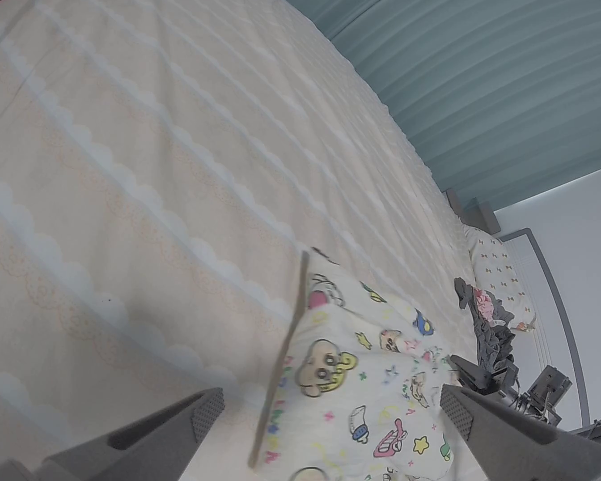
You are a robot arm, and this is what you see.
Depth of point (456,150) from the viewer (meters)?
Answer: 1.319
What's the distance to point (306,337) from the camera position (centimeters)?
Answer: 17.5
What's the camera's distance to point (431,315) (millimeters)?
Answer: 425
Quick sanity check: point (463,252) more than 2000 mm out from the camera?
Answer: no
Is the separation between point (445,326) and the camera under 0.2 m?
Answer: no
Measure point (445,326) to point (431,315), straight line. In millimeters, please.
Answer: 94
